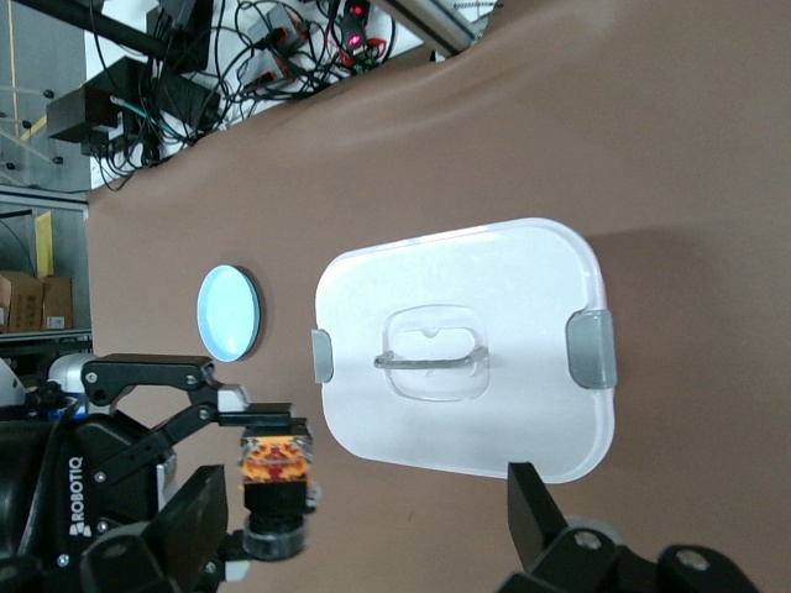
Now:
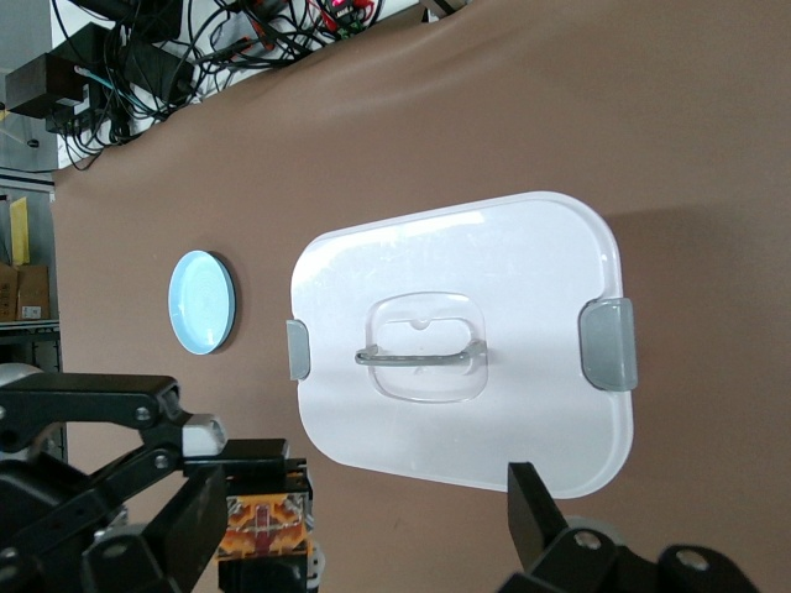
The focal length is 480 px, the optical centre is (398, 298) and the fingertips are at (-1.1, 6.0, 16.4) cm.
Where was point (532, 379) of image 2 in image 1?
[527, 380]
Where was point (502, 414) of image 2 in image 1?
[501, 411]
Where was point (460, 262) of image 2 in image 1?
[464, 279]
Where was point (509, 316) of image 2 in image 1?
[507, 326]
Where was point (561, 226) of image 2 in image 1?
[551, 248]
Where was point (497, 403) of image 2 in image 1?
[497, 401]
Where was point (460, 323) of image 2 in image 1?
[465, 331]
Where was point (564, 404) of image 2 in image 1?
[554, 401]
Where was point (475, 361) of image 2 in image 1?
[478, 365]
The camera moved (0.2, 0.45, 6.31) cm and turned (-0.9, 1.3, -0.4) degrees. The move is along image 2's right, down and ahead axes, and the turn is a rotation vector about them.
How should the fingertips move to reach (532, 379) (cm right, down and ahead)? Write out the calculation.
Match in image 1: (527, 380)
Lens distortion: small
With the camera's turn undone = (527, 380) rotated by (0.9, -1.3, 0.4) degrees = (515, 373)
Disparity in x = 515 - 532 = -17 px
Pixels from centre = 515 - 398 = 117 px
Depth = (focal length * move right - pixels from centre * move ahead) / disparity = (480 * 0.2 - 117 * 6.31) / (-17) = (96 - 738.27) / (-17) = -642.27 / (-17) = 37.8 cm
Right of the camera = (x - centre x) * depth / focal length = (532 - 398) * 37.8 / 480 = 10.6 cm
Down from the camera = (y - centre y) * depth / focal length = (379 - 298) * 37.8 / 480 = 6.4 cm
From the fingertips = (right, down, depth) - fingertips = (10.6, 6.4, 37.8) - (-1.1, 6.0, 16.4) = (11.7, 0.4, 21.4) cm
Between the fingers? no
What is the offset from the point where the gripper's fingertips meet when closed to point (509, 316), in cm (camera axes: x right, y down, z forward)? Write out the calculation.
Match in image 1: (507, 326)
Lens distortion: small
With the camera's turn undone = (507, 326) rotated by (0.9, -1.3, 0.4) degrees = (495, 319)
Disparity in x = 495 - 509 = -14 px
Pixels from centre = 495 - 398 = 97 px
Depth = (focal length * move right - pixels from centre * move ahead) / disparity = (480 * 0.2 - 97 * 6.31) / (-14) = (96 - 612.07) / (-14) = -516.07 / (-14) = 36.9 cm
Right of the camera = (x - centre x) * depth / focal length = (509 - 398) * 36.9 / 480 = 8.5 cm
Down from the camera = (y - centre y) * depth / focal length = (316 - 298) * 36.9 / 480 = 1.4 cm
From the fingertips = (right, down, depth) - fingertips = (8.5, 1.4, 36.9) - (-1.1, 6.0, 16.4) = (9.6, -4.6, 20.5) cm
Between the fingers? no
